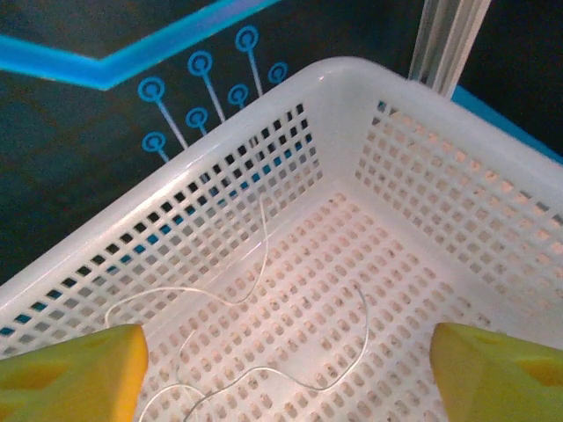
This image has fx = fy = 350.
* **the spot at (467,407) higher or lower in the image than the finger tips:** lower
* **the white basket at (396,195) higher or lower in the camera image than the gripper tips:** higher
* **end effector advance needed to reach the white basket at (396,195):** 18.5 cm
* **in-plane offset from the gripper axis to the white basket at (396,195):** right by 8.8 cm / down by 3.6 cm
